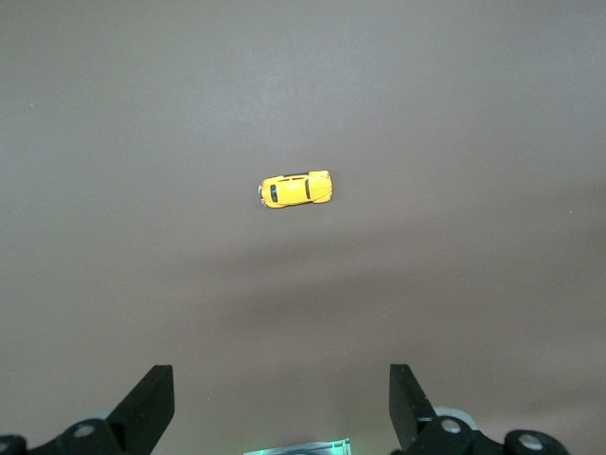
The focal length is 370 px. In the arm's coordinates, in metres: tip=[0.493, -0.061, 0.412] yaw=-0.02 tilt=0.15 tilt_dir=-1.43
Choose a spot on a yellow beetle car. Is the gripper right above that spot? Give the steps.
Yellow beetle car: at (287, 190)
Where the gripper would land: (292, 208)
Gap right in the image ≈ -0.006 m
Gap up in the image ≈ 0.033 m
Image right, in the arm's axes = (cos(yaw), sin(yaw)) = (cos(-0.02), sin(-0.02)) = (1.000, -0.020)
Image up, in the arm's axes = (-sin(yaw), cos(yaw)) = (0.020, 1.000)
Move = gap right * image right + gap up * image up = -0.006 * (1.000, -0.020) + 0.033 * (0.020, 1.000) = (-0.005, 0.033) m
New position = tip + move = (0.493, -0.061) + (-0.005, 0.033) = (0.488, -0.028) m
Length of the move = sqrt((-0.005)^2 + 0.033^2) = 0.033 m
Lined up (within 0.02 m)? 0.033 >= 0.02, so no
